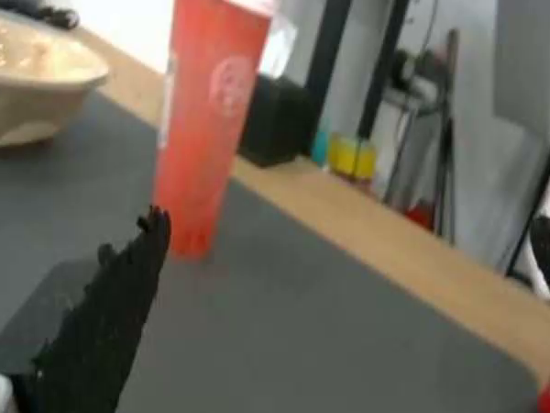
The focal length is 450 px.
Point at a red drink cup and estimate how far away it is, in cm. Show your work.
Position in the image: (221, 31)
Edge pixels: (163, 114), (243, 123)
Apparent size = √((243 − 163)² + (123 − 114)²) = 81 px
Real size ≈ 6.5 cm
Distance = focal length × real size ÷ apparent size = 450 × 6.5 ÷ 81 = 36.1 cm
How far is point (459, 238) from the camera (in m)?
2.743
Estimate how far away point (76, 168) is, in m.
0.484
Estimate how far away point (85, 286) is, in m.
0.085
